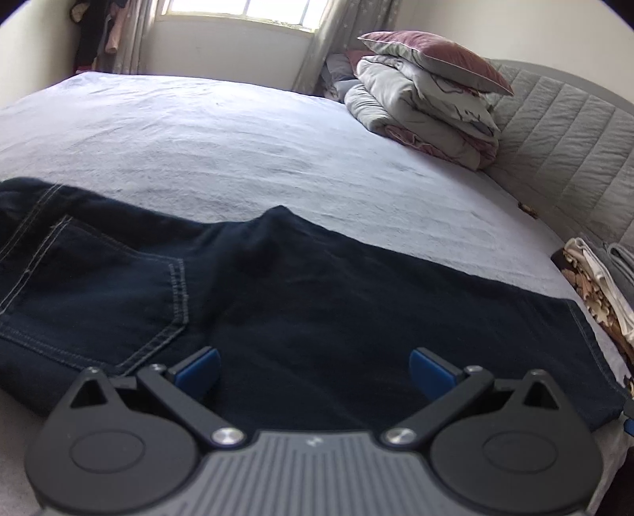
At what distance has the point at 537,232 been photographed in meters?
0.63

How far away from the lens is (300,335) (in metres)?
0.17

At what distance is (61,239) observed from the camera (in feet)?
0.50

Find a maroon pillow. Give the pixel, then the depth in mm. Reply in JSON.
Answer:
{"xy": [431, 52], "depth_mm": 638}

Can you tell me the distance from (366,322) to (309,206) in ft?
0.61

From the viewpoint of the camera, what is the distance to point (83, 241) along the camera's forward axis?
0.535 ft

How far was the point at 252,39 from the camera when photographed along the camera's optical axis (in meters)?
1.74

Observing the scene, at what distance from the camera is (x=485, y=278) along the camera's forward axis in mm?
287

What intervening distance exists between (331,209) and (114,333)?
0.27m

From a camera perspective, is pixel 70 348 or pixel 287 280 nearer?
pixel 70 348

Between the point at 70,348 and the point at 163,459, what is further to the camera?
the point at 70,348

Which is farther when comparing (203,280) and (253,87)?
(253,87)

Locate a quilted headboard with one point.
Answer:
(562, 134)

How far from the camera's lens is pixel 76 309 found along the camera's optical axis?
0.431 ft

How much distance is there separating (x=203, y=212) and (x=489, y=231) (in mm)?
490

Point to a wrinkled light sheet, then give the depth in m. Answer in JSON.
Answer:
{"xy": [222, 134], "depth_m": 0.462}

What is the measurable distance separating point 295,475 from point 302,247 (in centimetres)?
18.5

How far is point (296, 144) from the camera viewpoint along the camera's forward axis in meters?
0.52

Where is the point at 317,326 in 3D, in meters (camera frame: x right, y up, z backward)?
(0.002, -0.028, -0.178)

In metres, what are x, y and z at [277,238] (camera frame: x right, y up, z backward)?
(-0.028, 0.032, -0.223)

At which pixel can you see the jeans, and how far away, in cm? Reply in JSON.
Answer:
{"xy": [277, 298], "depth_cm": 18.8}
